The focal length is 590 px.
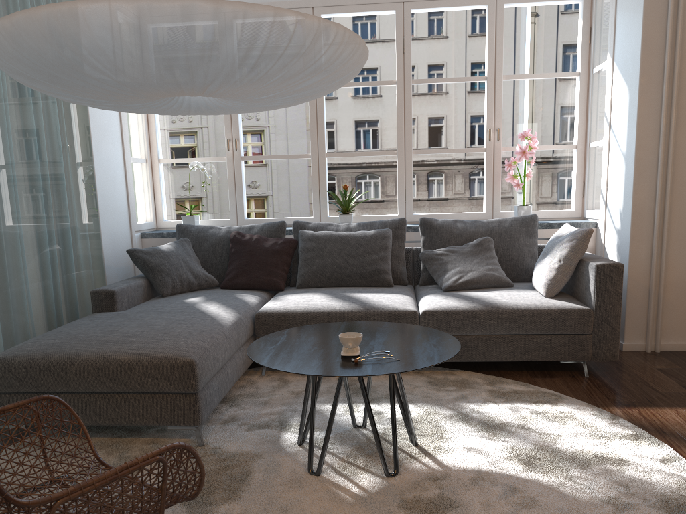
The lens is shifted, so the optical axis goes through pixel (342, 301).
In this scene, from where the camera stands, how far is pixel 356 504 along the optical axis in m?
2.04

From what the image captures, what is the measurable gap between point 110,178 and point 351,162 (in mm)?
56790

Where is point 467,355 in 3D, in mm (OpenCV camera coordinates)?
(706, 308, 3368)

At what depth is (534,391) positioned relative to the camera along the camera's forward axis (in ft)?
10.2

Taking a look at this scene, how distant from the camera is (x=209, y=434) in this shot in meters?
2.68

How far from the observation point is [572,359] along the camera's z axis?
3.32 metres

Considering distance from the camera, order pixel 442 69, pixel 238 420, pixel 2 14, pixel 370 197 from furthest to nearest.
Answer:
pixel 370 197
pixel 442 69
pixel 2 14
pixel 238 420

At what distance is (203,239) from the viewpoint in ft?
14.0

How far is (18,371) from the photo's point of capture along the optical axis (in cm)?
254

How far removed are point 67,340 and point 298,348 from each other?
1.18 m

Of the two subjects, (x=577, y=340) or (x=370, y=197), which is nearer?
(x=577, y=340)

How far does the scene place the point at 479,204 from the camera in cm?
5578

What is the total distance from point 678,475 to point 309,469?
1.36 m

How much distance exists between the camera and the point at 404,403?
2.41m

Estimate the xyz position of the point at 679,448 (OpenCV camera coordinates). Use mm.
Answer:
(1380, 601, 2428)

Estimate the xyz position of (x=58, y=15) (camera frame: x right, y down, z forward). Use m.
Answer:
(-0.83, -0.84, 1.74)

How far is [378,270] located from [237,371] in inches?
51.0

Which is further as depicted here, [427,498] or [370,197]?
[370,197]

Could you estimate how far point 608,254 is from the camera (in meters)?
4.11

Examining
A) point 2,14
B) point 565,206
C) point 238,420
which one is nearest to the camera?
point 238,420

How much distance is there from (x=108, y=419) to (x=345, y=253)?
1972mm

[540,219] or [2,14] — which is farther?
[540,219]

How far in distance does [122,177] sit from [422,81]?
2.38 metres
